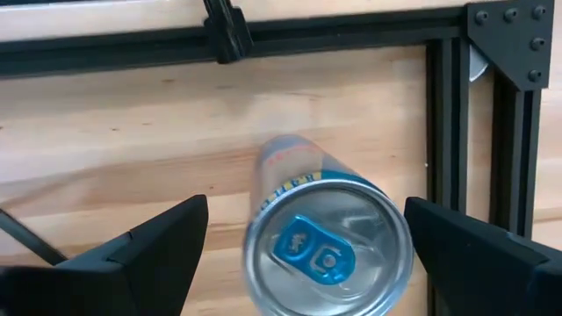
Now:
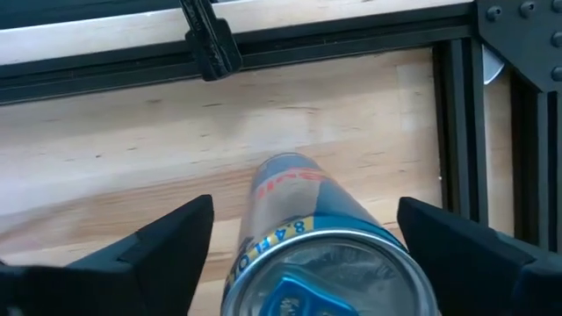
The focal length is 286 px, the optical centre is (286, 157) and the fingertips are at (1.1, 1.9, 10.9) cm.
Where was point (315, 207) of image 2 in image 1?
[321, 166]
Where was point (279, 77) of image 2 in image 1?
[286, 65]
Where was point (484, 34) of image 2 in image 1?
[471, 36]
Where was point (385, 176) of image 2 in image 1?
[377, 160]
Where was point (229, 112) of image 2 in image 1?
[238, 95]
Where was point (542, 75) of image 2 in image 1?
[520, 76]
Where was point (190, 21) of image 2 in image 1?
[209, 7]
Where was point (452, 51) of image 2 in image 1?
[443, 49]
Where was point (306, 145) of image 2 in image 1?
[307, 128]
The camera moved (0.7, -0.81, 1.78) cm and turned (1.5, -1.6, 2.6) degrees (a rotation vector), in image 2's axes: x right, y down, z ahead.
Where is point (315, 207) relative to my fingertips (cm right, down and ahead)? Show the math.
Match in image 1: (321, 166)
Lens distortion: small
Without the rotation = (321, 166) rotated by (-1.5, 1.6, -2.6) degrees = (330, 172)
Parallax in y = 172 - 207 = -35 px
Pixels from centre = 172 - 157 = 15 px
Depth = (focal length * move down - pixels from centre * move ahead) / parallax = (286 * (-0.81) - 15 * 1.78) / (-35) = (-231.66 - 26.7) / (-35) = -258.36 / (-35) = 7.4 cm
Right of the camera = (x - centre x) * depth / focal length = (315 - 286) * 7.4 / 286 = 0.8 cm
Down from the camera = (y - centre y) * depth / focal length = (207 - 157) * 7.4 / 286 = 1.3 cm
Offset = (right, down, depth) - fingertips = (0.8, 1.3, 7.4) - (1.1, 1.9, 10.9) = (-0.3, -0.6, -3.5) cm
Between the fingers? maybe
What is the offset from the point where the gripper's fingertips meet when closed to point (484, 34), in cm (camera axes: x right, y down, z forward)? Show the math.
Match in image 1: (471, 36)
Lens distortion: small
Without the rotation = (471, 36) rotated by (-1.5, 1.6, -2.6) degrees = (475, 34)
Parallax in x = 475 - 484 = -9 px, too small to triangulate
Depth ~ 16.8 cm
Right of the camera ~ 11.8 cm
Down from the camera ~ -7.3 cm
Offset = (right, down, depth) - fingertips = (11.8, -7.3, 16.8) - (1.1, 1.9, 10.9) = (10.7, -9.2, 5.9) cm
Between the fingers? no
